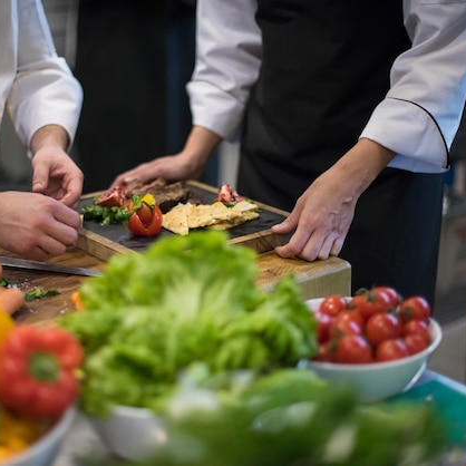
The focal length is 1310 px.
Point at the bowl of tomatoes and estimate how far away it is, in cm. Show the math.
Pixel: (374, 341)
Endpoints: (318, 342), (440, 340)
Size in the image = √((440 - 318)² + (342 - 340)²) = 122 px
True size ≈ 13.8 cm
Depth = focal length · true size / size in the image = 1310 · 13.8 / 122 = 148.2 cm
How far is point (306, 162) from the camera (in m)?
2.27
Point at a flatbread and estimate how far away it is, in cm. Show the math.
Pixel: (207, 216)
Endpoints: (163, 221), (258, 212)
Size in the image = √((258 - 163)² + (221 - 212)²) = 95 px
True size ≈ 14.8 cm
Depth = focal length · true size / size in the image = 1310 · 14.8 / 95 = 204.1 cm
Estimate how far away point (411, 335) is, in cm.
148.8
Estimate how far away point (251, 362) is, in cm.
133.7
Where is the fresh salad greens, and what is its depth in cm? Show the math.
Pixel: (183, 320)
Endpoints: (80, 340), (301, 298)
Size in the image = √((301 - 80)² + (340 - 298)²) = 225 px
True size ≈ 23.3 cm
Depth = focal length · true size / size in the image = 1310 · 23.3 / 225 = 135.7 cm
